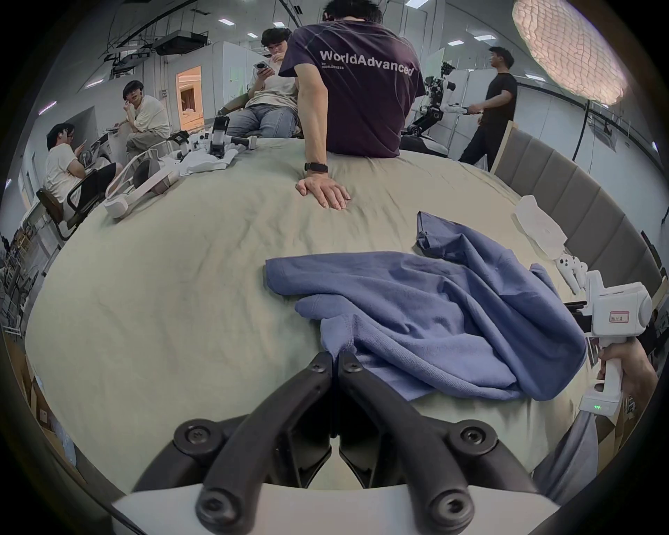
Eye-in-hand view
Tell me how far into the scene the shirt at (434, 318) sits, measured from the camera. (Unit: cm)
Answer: Approximately 19.3 cm
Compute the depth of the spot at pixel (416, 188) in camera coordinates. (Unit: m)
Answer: Approximately 0.478 m
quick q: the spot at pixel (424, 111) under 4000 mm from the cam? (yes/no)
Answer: Yes
